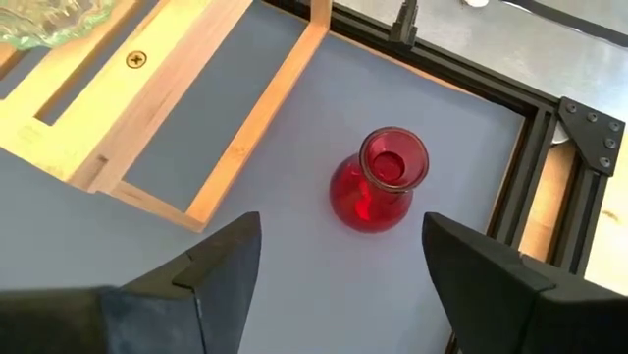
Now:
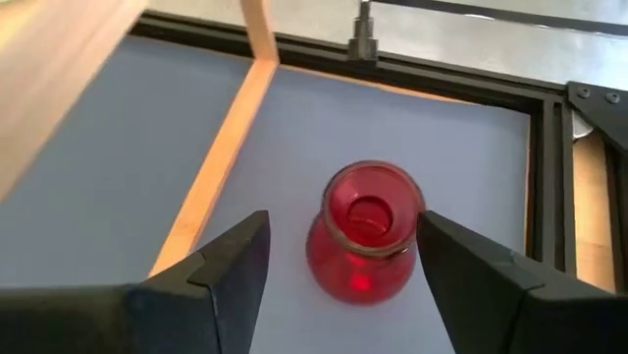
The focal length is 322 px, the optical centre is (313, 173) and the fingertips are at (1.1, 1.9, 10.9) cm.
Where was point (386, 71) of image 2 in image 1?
[418, 56]
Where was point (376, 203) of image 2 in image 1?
[395, 158]
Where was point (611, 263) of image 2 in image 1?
[549, 239]
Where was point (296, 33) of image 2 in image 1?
[350, 6]
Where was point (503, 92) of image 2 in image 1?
[508, 94]
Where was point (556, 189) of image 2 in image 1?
[526, 179]
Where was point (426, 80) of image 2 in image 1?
[449, 71]
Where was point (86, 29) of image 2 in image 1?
[226, 11]
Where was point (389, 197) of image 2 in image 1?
[405, 156]
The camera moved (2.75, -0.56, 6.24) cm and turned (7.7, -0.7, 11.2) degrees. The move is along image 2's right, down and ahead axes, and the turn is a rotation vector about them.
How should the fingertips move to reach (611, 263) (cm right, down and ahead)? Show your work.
Match in image 1: (549, 239)
Lens distortion: small
Corrected for the turn = (549, 239) rotated by (-7.7, 0.7, -11.2) degrees = (575, 236)
Shift in x = 575 − 611 = -36 px
Pixels from centre = 575 − 313 = 262 px
Depth = (focal length × move right − pixels from centre × move ahead) ÷ shift = (322 × 2.75 − 262 × 6.24) ÷ (-36) = (885.5 − 1634.88) ÷ (-36) = -749.38 ÷ (-36) = 20.8 cm
Right of the camera ≈ 19.5 cm
Down from the camera ≈ 5.8 cm
Offset = (right, down, depth) − fingertips = (19.5, 5.8, 20.8) − (1.1, 1.9, 10.9) = (18.4, 3.9, 9.9) cm
Would the fingertips close on that exact spot? no
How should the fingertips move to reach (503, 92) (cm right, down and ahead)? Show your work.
Match in image 1: (508, 94)
Lens distortion: small, but the parallax is too slight for a reliable depth
Estimated depth ≈ 25.8 cm
Right of the camera ≈ 15.5 cm
Down from the camera ≈ -6.5 cm
Offset = (right, down, depth) − fingertips = (15.5, -6.5, 25.8) − (1.1, 1.9, 10.9) = (14.4, -8.4, 14.9) cm
Would the fingertips close on that exact spot? no
